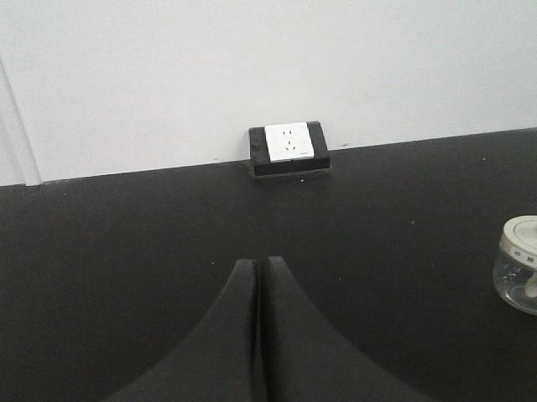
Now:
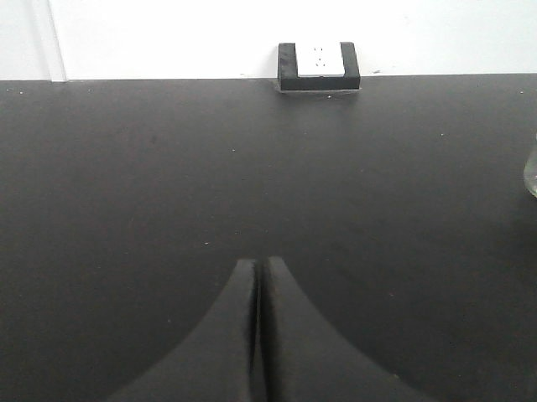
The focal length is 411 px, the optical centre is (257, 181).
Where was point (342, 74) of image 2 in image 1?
[312, 155]
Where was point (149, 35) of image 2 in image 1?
[121, 133]
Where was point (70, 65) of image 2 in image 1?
[44, 168]
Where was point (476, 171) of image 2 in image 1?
[448, 267]
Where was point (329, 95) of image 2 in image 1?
[302, 179]
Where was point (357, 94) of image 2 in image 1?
[329, 173]
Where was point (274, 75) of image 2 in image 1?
[247, 158]
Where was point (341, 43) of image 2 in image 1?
[308, 124]
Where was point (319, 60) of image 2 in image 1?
[288, 144]
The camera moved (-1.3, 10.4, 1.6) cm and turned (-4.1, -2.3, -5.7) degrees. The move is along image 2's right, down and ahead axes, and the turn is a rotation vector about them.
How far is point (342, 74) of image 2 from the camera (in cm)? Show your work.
Match in image 1: (312, 155)
Lens distortion: small
Corrected for the turn = (312, 155) rotated by (4.1, 2.3, 5.7) degrees = (333, 132)
Disparity in y = 132 - 74 = 58 px
Pixels from centre = 132 - 181 = -49 px
Depth = (focal length * move down - pixels from centre * move ahead) / disparity = (411 * 10.4 - (-49) * 1.6) / 58 = (4274.4 - (-78.4)) / 58 = 4352.8 / 58 = 75.0 cm
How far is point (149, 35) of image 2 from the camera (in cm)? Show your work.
Match in image 1: (121, 133)
Lens distortion: small
Corrected for the turn = (121, 133) rotated by (4.1, 2.3, 5.7) degrees = (144, 91)
Disparity in y = 91 - 35 = 56 px
Pixels from centre = 91 - 181 = -90 px
Depth = (focal length * move down - pixels from centre * move ahead) / disparity = (411 * 10.4 - (-90) * 1.6) / 56 = (4274.4 - (-144)) / 56 = 4418.4 / 56 = 78.9 cm
